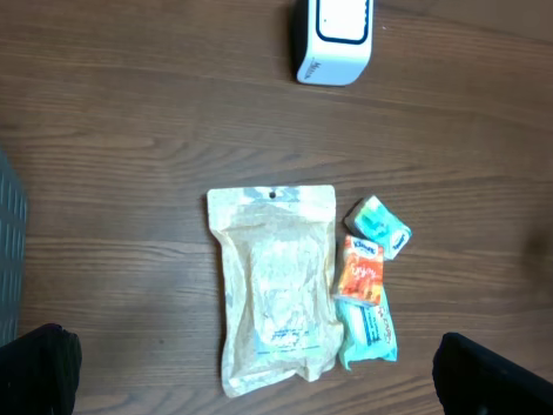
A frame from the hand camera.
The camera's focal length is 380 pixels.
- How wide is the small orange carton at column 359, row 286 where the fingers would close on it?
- Approx. 1.8 inches.
